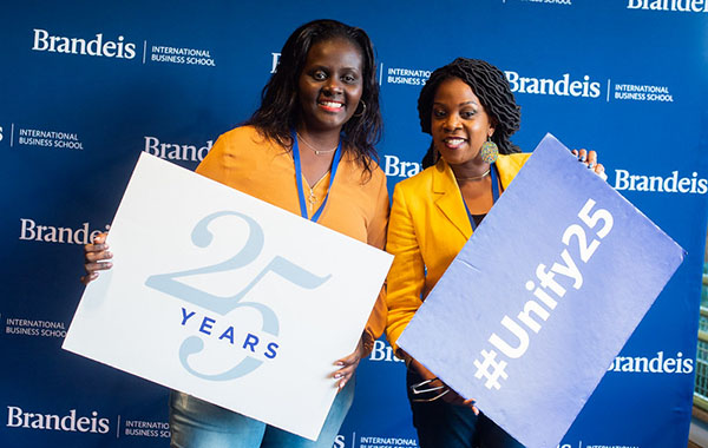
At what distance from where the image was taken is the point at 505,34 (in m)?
2.37

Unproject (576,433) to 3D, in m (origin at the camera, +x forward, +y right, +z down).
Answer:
(2.51, 1.04, 0.98)

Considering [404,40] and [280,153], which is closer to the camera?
[280,153]

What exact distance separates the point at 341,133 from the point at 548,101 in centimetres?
124

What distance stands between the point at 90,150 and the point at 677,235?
2.65 meters

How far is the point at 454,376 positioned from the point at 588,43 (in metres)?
1.85

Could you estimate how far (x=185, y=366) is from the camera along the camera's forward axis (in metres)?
1.28

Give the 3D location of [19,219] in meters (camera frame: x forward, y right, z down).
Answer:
(2.32, -1.45, -0.02)

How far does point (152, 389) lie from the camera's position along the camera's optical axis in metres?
2.40

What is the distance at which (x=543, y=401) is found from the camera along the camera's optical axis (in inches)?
48.4

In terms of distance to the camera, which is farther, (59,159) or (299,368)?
(59,159)

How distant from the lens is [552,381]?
123cm

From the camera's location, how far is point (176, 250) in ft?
4.17

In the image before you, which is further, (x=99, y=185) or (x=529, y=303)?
(x=99, y=185)

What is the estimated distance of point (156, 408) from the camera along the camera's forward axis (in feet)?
7.91

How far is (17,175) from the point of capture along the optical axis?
2.32m

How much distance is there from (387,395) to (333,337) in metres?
1.27

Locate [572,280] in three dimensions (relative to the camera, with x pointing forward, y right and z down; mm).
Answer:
(1227, 501, 128)

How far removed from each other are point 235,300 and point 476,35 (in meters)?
1.70

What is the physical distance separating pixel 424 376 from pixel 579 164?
0.64 meters

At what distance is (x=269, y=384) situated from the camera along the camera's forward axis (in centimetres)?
130
